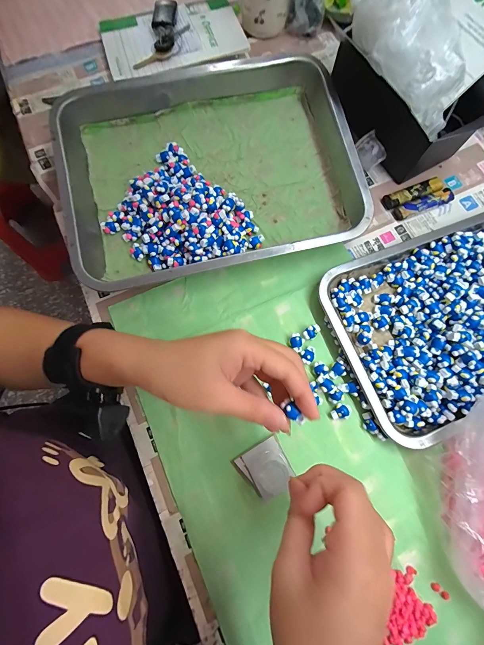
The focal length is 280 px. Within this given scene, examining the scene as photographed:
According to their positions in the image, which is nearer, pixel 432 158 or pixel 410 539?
pixel 410 539

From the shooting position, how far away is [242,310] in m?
0.338

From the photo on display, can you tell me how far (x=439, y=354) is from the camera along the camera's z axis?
0.304 meters

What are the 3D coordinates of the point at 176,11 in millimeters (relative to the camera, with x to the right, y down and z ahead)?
(-96, -455, 409)

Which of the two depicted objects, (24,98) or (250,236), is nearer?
(250,236)

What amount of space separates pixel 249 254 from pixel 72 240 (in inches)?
7.79

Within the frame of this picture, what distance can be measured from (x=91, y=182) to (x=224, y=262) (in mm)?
226

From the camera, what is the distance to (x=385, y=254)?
1.105 feet

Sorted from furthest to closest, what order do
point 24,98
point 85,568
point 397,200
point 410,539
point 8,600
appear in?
point 24,98
point 397,200
point 410,539
point 85,568
point 8,600

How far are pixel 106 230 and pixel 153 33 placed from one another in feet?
0.968

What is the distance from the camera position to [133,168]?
1.241 feet

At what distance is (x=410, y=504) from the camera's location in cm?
28.5

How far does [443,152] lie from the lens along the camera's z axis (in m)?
0.377

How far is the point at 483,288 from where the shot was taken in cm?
31.5

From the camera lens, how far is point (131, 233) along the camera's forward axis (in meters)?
0.350

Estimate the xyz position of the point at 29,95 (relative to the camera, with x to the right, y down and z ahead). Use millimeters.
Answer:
(-326, -348, 429)

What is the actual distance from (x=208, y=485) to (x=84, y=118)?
0.480 m

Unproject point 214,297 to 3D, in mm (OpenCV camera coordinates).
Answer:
(-33, -31, 342)

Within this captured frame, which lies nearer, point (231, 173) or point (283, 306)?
point (283, 306)

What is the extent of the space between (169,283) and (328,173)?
256 mm

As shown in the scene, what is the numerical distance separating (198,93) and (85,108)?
148mm

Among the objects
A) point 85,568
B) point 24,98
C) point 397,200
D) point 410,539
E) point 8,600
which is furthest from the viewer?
point 24,98

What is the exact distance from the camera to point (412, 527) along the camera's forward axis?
11.01 inches
